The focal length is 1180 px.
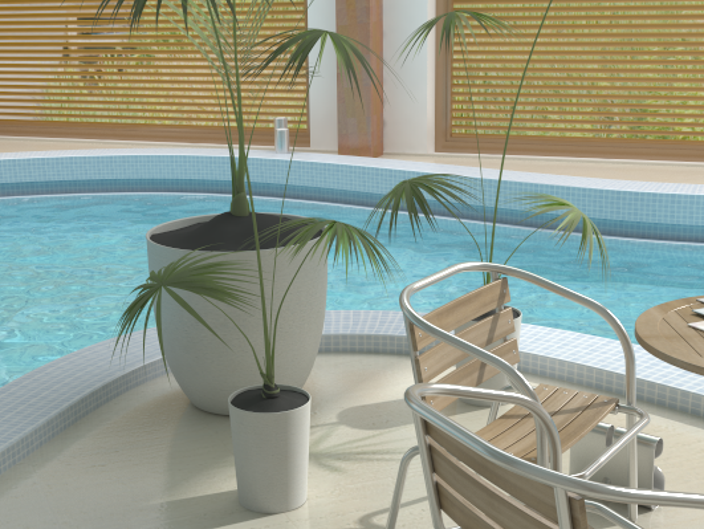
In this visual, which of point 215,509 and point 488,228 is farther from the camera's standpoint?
point 488,228

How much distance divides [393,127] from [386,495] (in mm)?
6624

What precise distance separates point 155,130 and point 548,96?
12.0ft

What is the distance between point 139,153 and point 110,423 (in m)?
5.95

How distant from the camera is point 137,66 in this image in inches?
441

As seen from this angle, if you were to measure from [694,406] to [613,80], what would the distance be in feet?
19.4

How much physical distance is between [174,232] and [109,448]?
2.88 feet

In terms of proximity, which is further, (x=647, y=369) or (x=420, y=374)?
(x=647, y=369)

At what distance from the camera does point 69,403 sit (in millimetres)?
4135

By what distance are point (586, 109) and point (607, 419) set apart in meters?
13.7

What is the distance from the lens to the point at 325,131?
1017 centimetres

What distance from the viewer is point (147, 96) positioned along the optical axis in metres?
11.2

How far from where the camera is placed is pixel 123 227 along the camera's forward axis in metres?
8.58

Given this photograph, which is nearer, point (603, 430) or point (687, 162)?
point (603, 430)

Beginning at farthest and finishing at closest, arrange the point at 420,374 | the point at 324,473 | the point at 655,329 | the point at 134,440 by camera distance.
the point at 134,440 → the point at 324,473 → the point at 420,374 → the point at 655,329

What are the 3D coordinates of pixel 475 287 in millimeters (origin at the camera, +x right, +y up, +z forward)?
(710, -131, 6864)

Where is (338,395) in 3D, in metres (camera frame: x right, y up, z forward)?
(-0.05, -0.49, 4.43)

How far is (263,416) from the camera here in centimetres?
337

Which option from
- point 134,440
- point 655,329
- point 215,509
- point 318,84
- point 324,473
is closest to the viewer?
point 655,329

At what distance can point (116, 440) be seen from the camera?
13.2 feet

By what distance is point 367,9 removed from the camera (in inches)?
373

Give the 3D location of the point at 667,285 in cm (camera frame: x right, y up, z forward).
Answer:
(180, -12, 685)

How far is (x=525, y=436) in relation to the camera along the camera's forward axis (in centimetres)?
311
